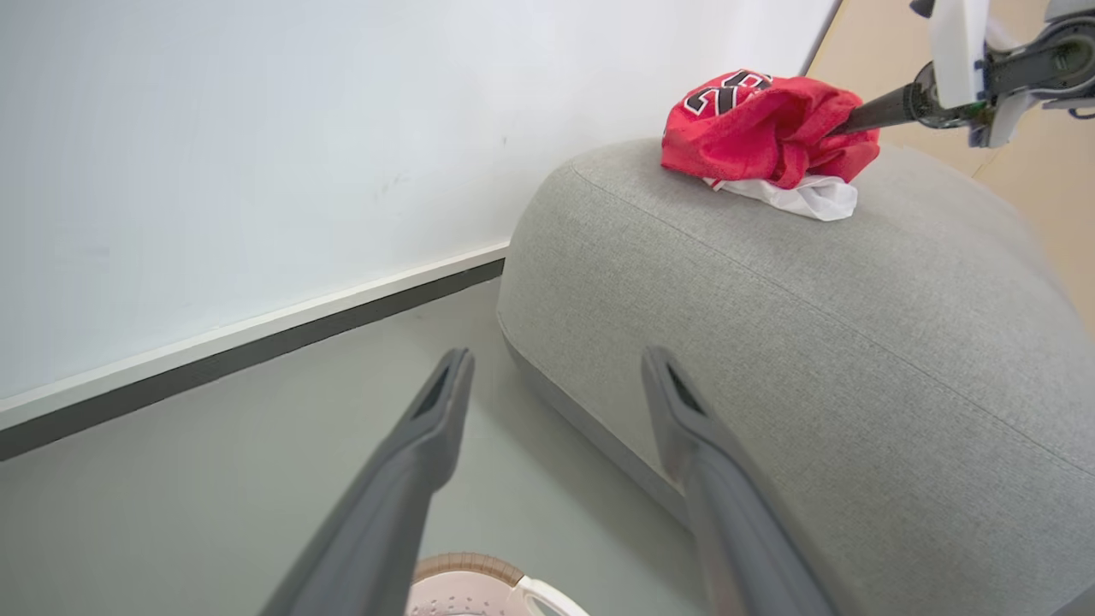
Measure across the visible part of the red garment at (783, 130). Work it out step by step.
Real size ≈ 18.0 cm
Edges: (669, 115), (877, 144)
Size in the image = √((877 - 669)² + (144 - 115)²) = 210 px
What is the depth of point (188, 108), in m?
0.347
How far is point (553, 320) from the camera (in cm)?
44.6
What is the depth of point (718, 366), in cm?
34.0
